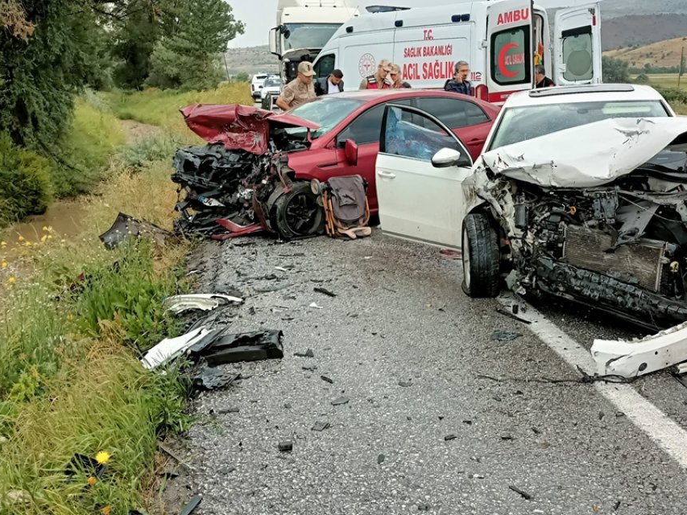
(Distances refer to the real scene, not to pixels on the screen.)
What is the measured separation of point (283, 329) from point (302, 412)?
4.24 feet

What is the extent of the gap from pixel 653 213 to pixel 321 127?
4808 millimetres

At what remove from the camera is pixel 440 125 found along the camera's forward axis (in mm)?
5889

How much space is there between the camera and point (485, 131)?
8.66 metres

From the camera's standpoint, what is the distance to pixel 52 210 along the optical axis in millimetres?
16111

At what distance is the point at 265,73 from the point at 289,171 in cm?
3897

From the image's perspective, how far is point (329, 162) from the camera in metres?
7.79

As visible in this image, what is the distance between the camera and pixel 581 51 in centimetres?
1202

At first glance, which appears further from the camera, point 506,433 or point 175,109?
point 175,109

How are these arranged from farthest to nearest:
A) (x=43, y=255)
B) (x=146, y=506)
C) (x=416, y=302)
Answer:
(x=43, y=255)
(x=416, y=302)
(x=146, y=506)

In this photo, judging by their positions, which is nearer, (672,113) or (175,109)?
(672,113)

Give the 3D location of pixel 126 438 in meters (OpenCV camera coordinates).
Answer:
(-0.99, 0.84, 3.29)

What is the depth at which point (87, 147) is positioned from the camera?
1924 centimetres

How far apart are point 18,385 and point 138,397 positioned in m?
0.98

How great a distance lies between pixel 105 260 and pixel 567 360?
4373mm

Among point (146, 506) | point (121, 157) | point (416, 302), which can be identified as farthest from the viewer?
point (121, 157)

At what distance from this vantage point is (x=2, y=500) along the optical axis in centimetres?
284

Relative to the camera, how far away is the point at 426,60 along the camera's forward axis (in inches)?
530

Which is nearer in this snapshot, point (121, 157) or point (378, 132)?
point (378, 132)

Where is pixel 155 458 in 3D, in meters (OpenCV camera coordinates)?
(-0.86, 0.93, 3.28)

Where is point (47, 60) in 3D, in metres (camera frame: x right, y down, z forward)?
(-6.77, -4.54, 16.64)

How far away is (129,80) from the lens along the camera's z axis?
54.8 meters

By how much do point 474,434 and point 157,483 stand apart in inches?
56.5
